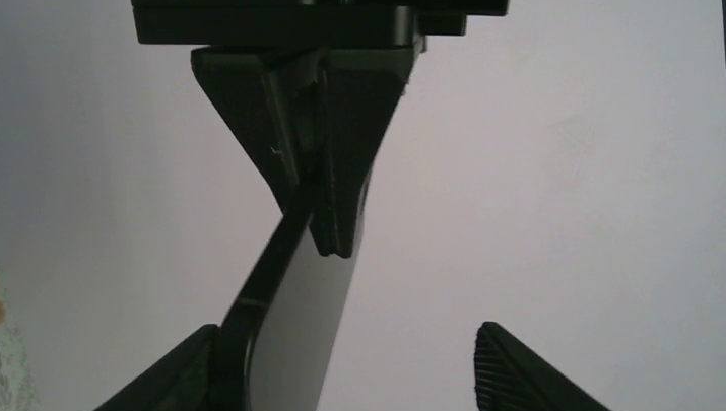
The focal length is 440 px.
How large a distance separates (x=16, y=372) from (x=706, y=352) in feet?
2.971

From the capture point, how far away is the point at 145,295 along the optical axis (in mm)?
505

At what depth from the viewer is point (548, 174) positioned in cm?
57.7

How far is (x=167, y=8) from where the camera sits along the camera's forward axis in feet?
0.341

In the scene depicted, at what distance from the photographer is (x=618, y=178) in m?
0.596

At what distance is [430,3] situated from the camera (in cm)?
12.3

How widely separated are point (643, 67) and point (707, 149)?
15.2cm

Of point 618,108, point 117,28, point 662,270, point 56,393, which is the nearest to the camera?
point 117,28

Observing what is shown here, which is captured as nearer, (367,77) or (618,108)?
(367,77)

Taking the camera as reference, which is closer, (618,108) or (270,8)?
(270,8)

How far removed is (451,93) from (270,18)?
0.468 metres

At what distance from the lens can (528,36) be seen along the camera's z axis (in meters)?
0.547

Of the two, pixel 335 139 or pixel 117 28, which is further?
pixel 117 28

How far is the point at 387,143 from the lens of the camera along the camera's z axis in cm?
53.6

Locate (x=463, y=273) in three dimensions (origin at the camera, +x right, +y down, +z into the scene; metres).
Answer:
(0.130, 0.088, 0.574)

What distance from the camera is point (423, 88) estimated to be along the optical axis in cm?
53.4

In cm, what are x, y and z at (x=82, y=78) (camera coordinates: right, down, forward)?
(-31.1, -14.1, 46.4)

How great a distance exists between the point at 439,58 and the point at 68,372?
579 mm

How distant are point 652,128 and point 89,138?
70.7 centimetres

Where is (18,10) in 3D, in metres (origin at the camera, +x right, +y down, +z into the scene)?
(-0.370, -0.210, 0.445)

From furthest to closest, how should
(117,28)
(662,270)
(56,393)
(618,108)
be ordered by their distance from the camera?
(662,270) > (618,108) > (56,393) > (117,28)

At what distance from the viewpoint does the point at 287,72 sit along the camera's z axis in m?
0.123

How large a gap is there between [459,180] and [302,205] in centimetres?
45.3
